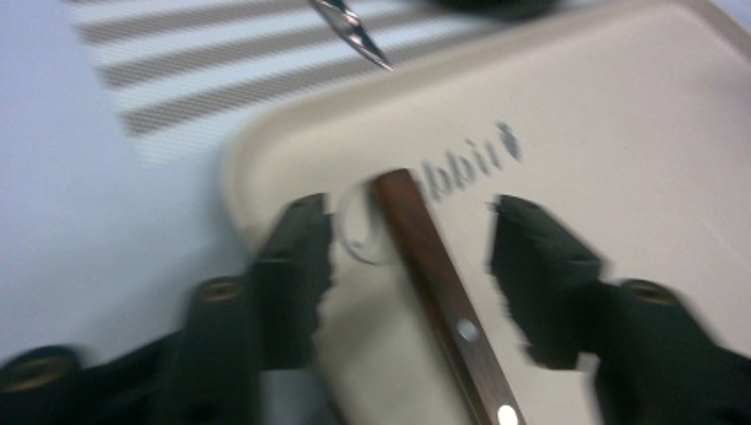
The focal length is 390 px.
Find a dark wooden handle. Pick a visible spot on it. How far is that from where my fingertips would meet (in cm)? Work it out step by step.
Where the fingertips would meet: pixel (408, 238), depth ≈ 11.4 cm
Dark wooden handle: pixel (459, 333), depth ≈ 12.3 cm
Ahead = object depth − fingertip depth = 12.3 − 11.4 = 0.9 cm
Right of the fingertips ≈ 1.7 cm
Down from the fingertips ≈ 3.1 cm
Total distance = √(ahead² + right² + down²) = √(0.9² + 1.7² + 3.1²) = 3.6 cm
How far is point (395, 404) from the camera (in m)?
0.116
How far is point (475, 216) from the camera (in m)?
0.154
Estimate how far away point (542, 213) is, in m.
0.092
